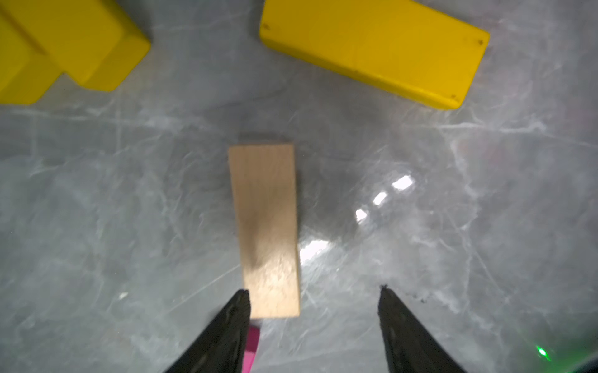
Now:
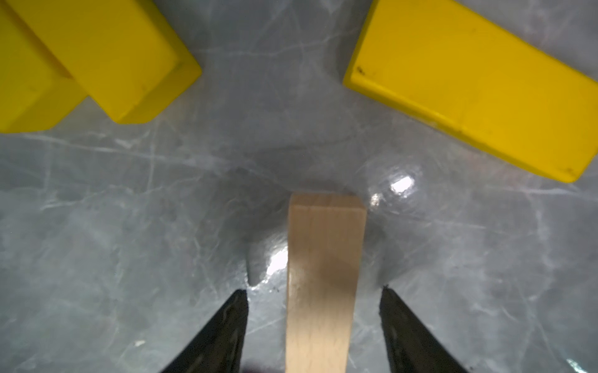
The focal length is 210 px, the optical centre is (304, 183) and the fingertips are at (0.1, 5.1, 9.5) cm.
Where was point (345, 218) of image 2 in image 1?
[275, 154]
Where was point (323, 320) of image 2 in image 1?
[271, 250]
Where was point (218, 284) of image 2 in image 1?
[185, 233]
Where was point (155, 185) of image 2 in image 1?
[123, 146]
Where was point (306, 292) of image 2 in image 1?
[253, 224]
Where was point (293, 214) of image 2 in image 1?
[232, 155]
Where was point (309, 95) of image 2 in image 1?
[240, 57]
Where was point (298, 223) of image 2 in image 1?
[237, 162]
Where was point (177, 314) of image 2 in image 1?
[153, 265]
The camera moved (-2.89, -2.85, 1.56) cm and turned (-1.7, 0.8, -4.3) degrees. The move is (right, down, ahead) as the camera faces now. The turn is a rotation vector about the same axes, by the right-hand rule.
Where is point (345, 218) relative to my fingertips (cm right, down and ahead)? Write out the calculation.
In image 1: (275, 154)
Lens distortion: small
With the camera's turn undone = (275, 154) rotated by (1.7, -0.8, 4.3) degrees = (274, 145)
Shift in y = 145 − 218 = -73 px
Pixels from centre = 145 − 183 = -38 px
Depth = (focal length × move down − pixels from centre × move ahead) / shift = (210 × (-2.85) − (-38) × 1.56) / (-73) = (-598.5 − (-59.28)) / (-73) = -539.22 / (-73) = 7.4 cm
Right of the camera = (x − centre x) × depth / focal length = (345 − 304) × 7.4 / 210 = 1.4 cm
Down from the camera = (y − centre y) × depth / focal length = (218 − 183) × 7.4 / 210 = 1.2 cm
From the fingertips = (right, down, depth) − fingertips = (1.4, 1.2, 7.4) − (0.1, 5.1, 9.5) = (1.3, -3.9, -2.1) cm
Between the fingers? no
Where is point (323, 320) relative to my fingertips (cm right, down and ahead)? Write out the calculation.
In image 1: (271, 250)
Lens distortion: small
With the camera's turn undone = (271, 250) rotated by (1.7, -0.8, 4.3) degrees = (264, 241)
Shift in y = 241 − 320 = -79 px
Pixels from centre = 241 − 183 = 58 px
Depth = (focal length × move down − pixels from centre × move ahead) / shift = (210 × (-2.85) − 58 × 1.56) / (-79) = (-598.5 − 90.48) / (-79) = -688.98 / (-79) = 8.7 cm
Right of the camera ≈ 0.8 cm
Down from the camera ≈ 5.4 cm
From the fingertips = (right, down, depth) − fingertips = (0.8, 5.4, 8.7) − (0.1, 5.1, 9.5) = (0.7, 0.3, -0.8) cm
Between the fingers? yes
